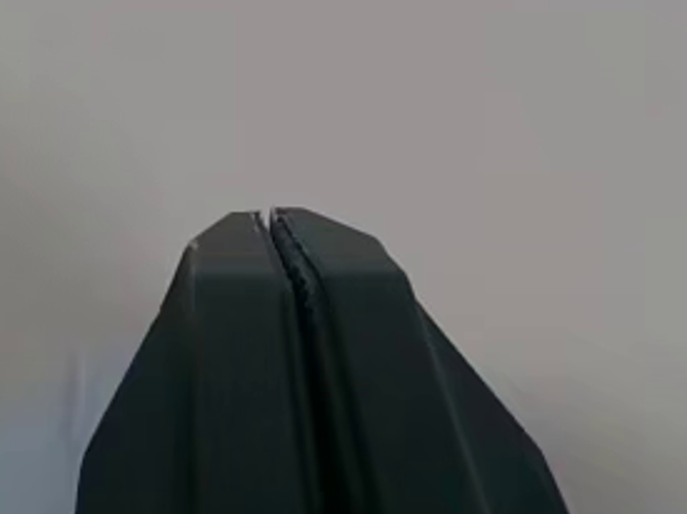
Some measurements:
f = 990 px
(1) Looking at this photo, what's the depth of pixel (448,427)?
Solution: 6.8 cm
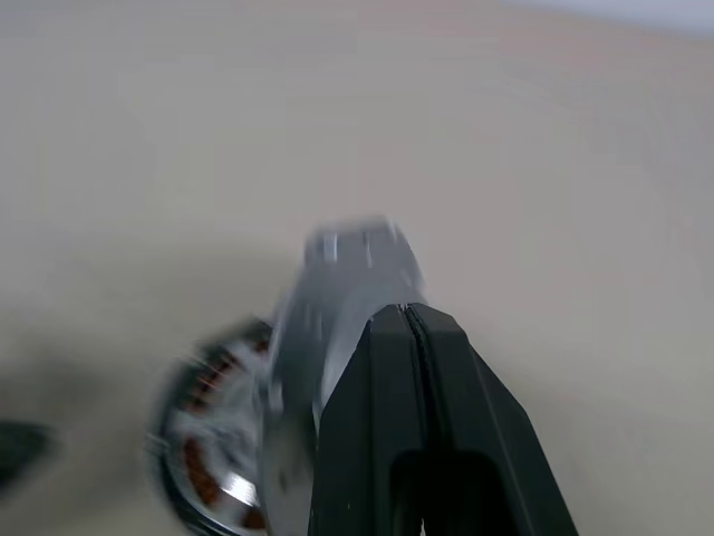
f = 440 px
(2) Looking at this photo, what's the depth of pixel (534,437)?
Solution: 6.3 cm
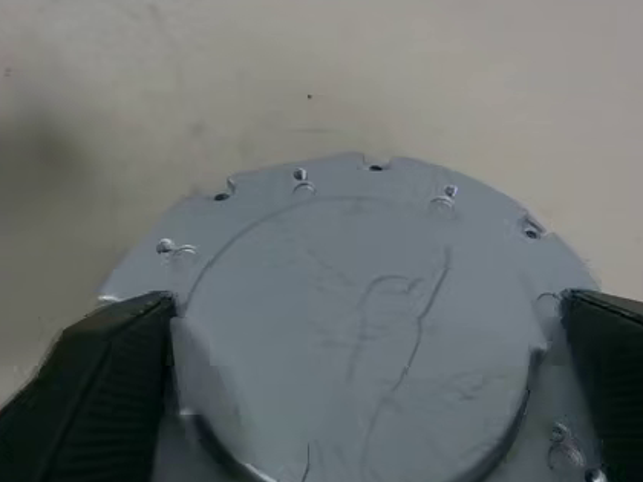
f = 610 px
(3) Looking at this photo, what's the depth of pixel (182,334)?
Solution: 9.4 cm
